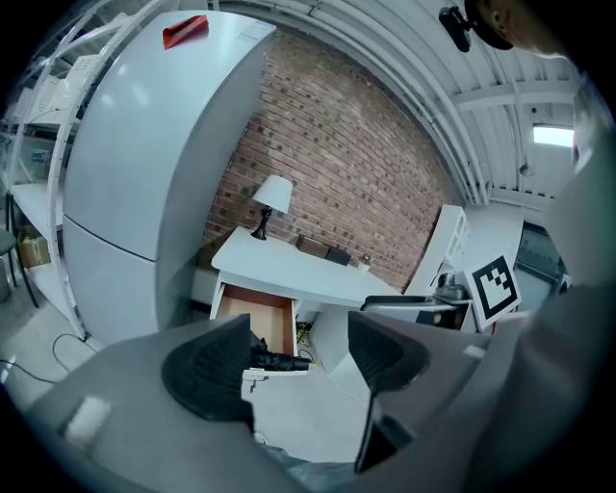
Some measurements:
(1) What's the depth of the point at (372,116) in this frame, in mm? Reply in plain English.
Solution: Looking through the camera, the point at (372,116) is about 952 millimeters away.
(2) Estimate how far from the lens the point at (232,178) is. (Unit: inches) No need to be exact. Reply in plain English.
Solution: Measured from the camera, the point at (232,178) is 32 inches away.
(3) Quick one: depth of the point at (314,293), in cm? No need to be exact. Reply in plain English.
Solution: The camera is separated from the point at (314,293) by 51 centimeters.
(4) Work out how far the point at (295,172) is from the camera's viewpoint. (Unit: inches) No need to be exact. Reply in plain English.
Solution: The point at (295,172) is at a depth of 36 inches.
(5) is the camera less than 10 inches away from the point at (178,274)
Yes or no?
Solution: No
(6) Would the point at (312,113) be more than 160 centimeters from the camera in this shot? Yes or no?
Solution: No
